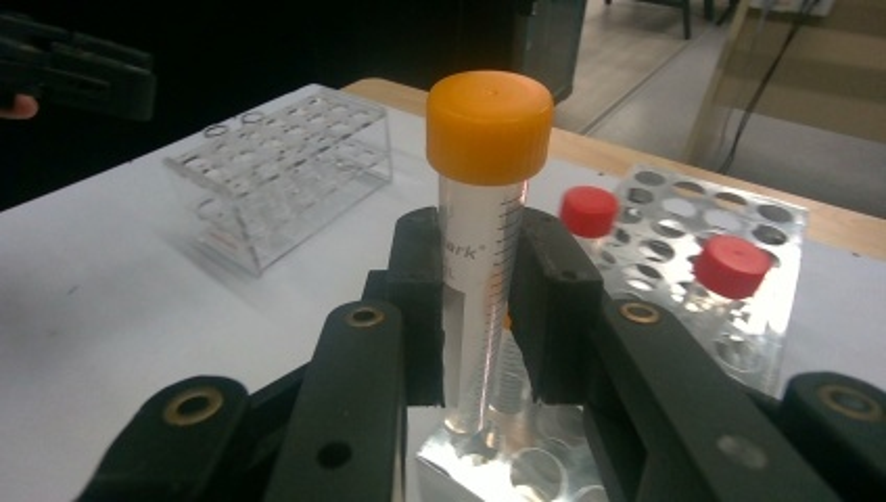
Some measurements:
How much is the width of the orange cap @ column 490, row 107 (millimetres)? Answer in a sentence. From the image, the width of the orange cap @ column 490, row 107 is estimated at 18 mm.
